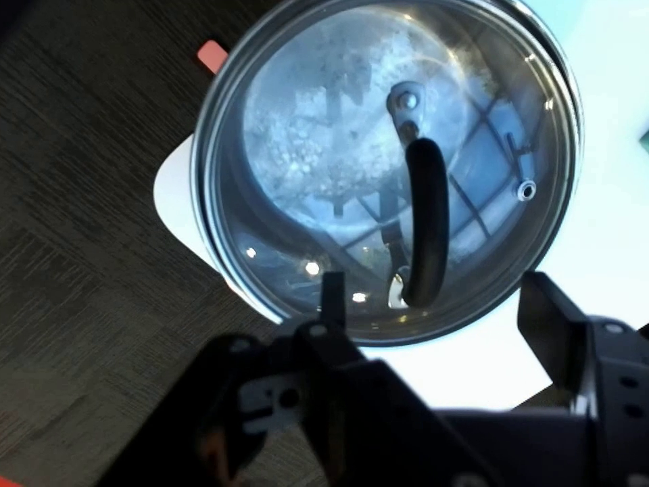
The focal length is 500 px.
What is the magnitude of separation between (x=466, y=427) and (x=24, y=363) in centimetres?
130.9

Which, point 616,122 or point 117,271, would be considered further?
point 117,271

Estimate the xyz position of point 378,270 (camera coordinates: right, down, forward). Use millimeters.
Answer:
(34, 17, 311)

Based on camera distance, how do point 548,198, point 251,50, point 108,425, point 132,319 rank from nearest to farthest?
point 251,50 → point 548,198 → point 132,319 → point 108,425

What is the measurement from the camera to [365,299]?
29.0 centimetres

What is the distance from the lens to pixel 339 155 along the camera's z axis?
312 millimetres

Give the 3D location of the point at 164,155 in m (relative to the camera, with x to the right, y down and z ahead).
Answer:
(-0.307, -0.169, 0.967)

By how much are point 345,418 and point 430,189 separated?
0.327 ft

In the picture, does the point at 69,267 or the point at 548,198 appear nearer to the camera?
the point at 548,198

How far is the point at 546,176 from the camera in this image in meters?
0.249

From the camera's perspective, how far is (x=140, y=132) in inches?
37.01

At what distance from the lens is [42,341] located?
44.88 inches

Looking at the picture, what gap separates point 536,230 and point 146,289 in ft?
3.256

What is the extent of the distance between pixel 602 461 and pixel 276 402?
0.069 m

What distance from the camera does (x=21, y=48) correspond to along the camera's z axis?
0.853 metres

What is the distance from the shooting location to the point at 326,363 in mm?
105

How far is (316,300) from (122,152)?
80.2 centimetres

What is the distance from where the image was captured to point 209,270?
1100 millimetres

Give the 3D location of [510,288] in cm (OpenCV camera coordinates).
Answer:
(9.7, 2.3, 25.5)

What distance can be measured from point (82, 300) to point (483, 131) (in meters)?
1.035

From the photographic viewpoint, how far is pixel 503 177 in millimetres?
282

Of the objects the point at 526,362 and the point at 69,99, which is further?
the point at 69,99

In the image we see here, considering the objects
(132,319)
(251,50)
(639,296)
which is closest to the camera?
(251,50)
